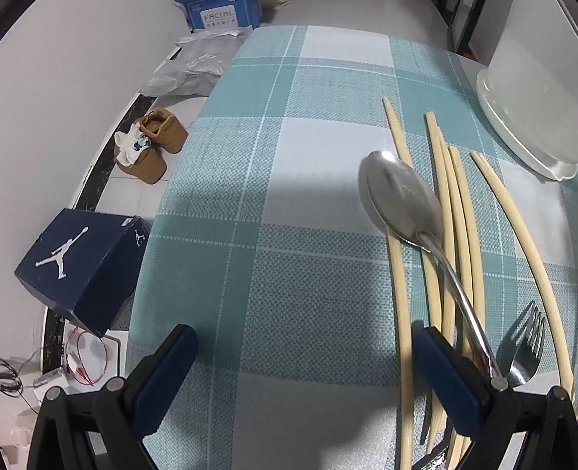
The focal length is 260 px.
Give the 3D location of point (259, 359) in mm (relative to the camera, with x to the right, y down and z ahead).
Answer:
(-13, 53, 102)

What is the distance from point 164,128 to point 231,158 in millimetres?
611

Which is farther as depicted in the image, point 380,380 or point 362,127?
point 362,127

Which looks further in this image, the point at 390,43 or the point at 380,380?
the point at 390,43

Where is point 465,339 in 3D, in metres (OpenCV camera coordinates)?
(0.080, 0.046, 0.091)

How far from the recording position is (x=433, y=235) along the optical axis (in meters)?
0.106

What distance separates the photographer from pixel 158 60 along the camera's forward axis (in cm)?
74.9

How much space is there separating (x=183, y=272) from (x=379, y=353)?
0.098 meters

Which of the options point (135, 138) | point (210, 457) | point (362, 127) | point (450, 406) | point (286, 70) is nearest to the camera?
point (450, 406)

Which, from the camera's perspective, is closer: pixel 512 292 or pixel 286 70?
pixel 512 292

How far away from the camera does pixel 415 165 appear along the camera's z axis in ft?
0.419

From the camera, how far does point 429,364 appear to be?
0.081 m

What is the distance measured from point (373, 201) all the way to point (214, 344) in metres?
0.097

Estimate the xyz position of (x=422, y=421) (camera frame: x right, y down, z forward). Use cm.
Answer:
(6.1, 8.5, 8.4)

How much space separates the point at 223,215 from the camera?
0.127m

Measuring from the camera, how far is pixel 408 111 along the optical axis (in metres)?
0.142

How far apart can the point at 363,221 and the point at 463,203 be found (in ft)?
0.192

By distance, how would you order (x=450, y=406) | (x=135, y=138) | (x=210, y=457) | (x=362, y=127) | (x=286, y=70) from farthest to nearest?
(x=135, y=138) > (x=286, y=70) > (x=362, y=127) > (x=210, y=457) > (x=450, y=406)

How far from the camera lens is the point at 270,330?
10.6cm

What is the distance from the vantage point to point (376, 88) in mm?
151

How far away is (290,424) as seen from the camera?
91 millimetres

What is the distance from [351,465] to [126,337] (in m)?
0.632

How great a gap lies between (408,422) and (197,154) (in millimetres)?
178
